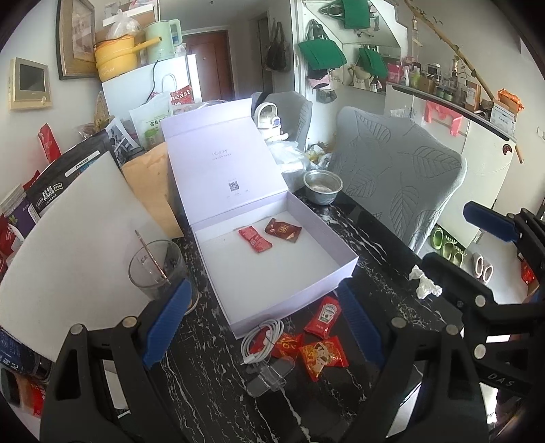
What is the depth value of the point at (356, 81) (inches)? It's about 74.5 inches away.
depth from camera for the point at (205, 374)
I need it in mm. It's 231 millimeters away.
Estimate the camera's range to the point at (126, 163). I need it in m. Depth: 0.319 meters.
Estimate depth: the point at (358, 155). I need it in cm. It's 57.4 centimeters away.
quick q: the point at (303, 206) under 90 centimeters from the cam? yes
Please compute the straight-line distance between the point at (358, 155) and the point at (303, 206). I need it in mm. ~314 millimeters
